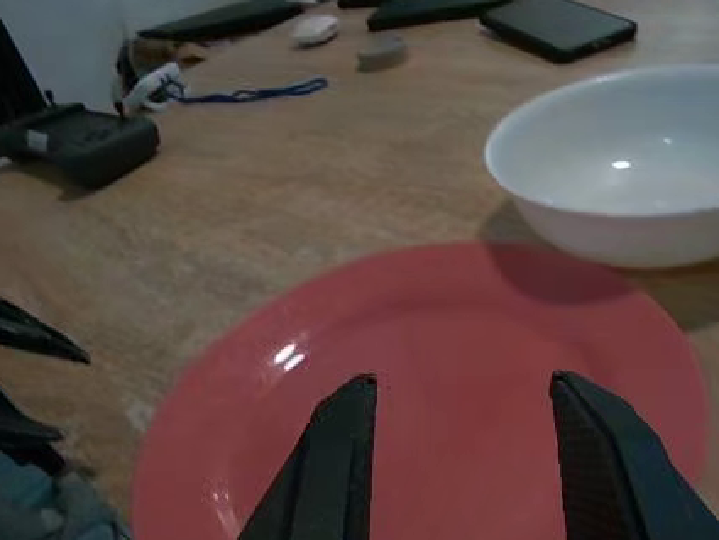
### Tell me the distance between the camera and the surface at (469, 185). Measure in mm. Format: JSON
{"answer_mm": 417}

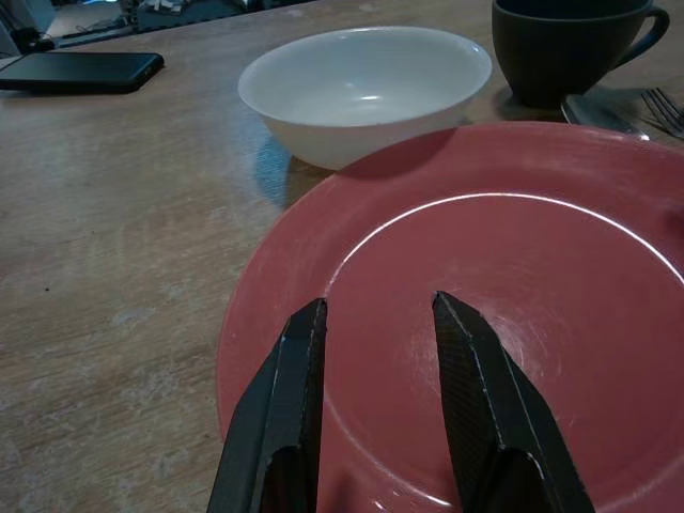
### Tell me the distance between the camera and the surface at (288, 413). Measure in mm. Format: JSON
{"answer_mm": 70}

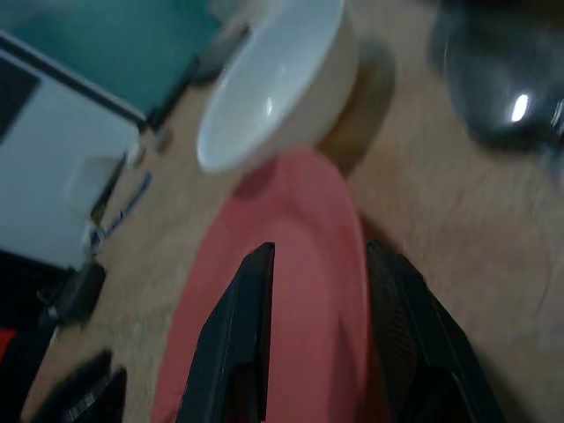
### Tell me the distance between the camera and the surface at (519, 192). Measure in mm. Format: JSON
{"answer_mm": 121}

